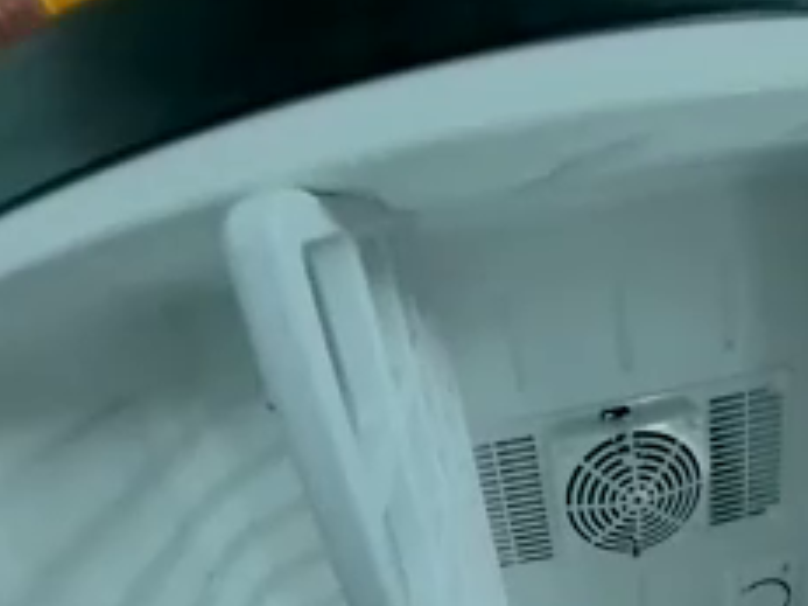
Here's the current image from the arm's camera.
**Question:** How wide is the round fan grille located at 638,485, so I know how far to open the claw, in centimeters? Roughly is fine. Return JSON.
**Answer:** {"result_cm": 8}

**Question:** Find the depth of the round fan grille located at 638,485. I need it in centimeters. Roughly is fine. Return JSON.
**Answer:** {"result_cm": 29}

